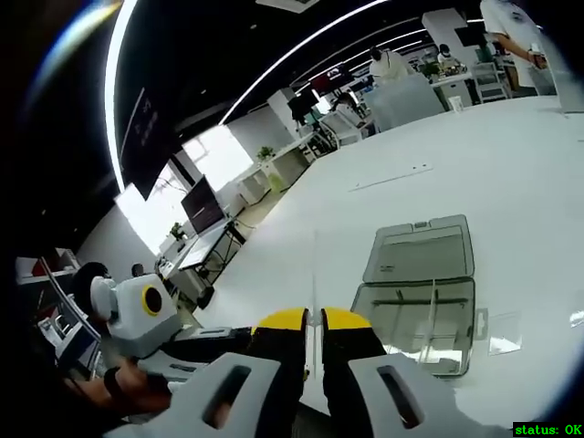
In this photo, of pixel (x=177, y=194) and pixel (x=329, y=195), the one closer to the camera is pixel (x=329, y=195).
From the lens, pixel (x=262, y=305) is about 42.0 centimeters away.
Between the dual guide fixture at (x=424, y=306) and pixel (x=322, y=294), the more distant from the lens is pixel (x=322, y=294).
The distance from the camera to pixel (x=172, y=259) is 202.0 centimeters.
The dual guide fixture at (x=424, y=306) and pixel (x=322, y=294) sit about 19.1 centimeters from each other.
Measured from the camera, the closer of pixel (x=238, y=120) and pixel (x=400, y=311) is pixel (x=400, y=311).
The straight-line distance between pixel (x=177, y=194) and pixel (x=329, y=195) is 426.4 centimeters.
